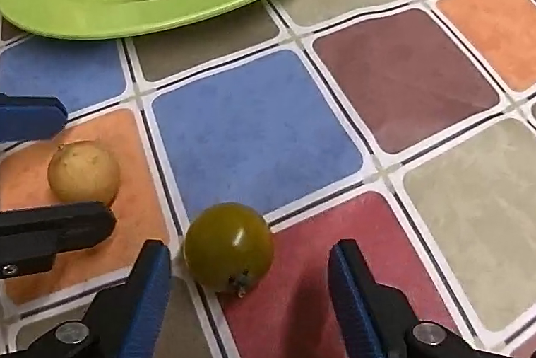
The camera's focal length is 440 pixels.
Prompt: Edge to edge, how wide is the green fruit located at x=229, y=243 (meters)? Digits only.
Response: 0.03

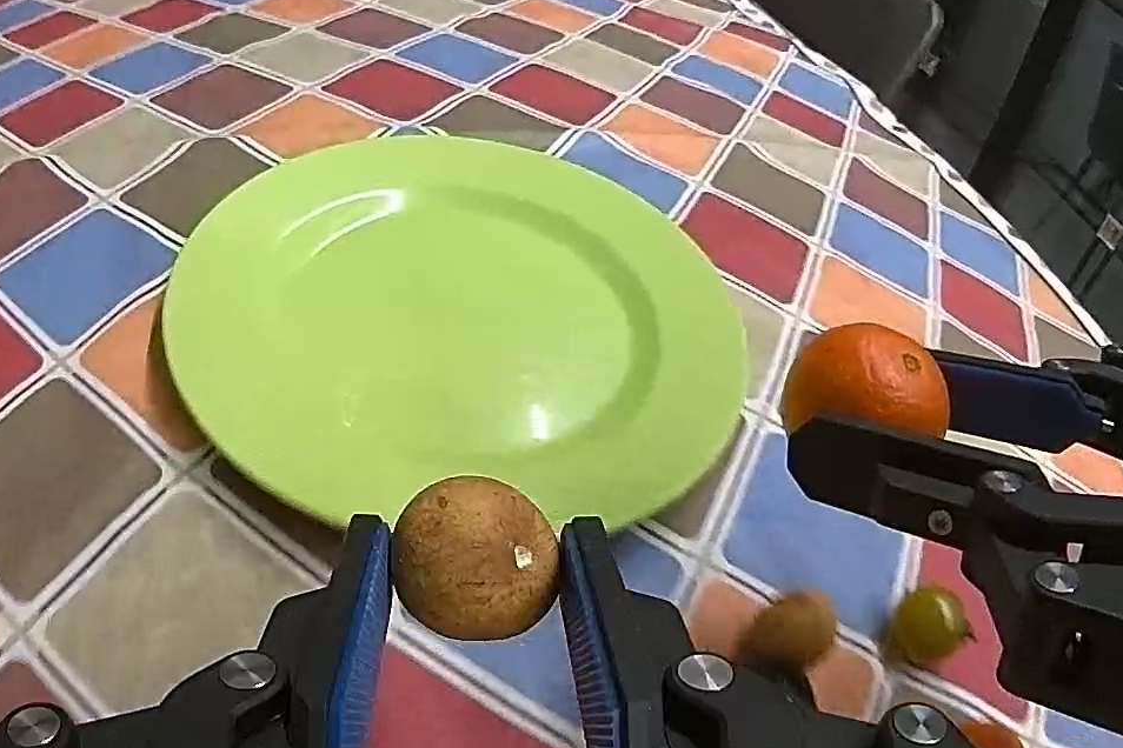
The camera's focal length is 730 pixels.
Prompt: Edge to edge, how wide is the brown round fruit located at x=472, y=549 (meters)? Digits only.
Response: 0.03

